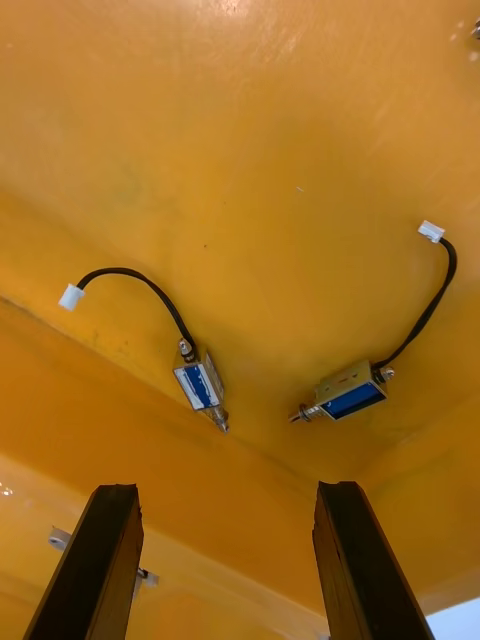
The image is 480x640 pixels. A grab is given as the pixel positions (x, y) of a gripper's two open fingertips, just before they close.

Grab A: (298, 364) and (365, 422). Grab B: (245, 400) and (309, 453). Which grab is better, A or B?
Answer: A

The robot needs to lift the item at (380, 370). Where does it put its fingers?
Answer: [[310, 368], [357, 415]]

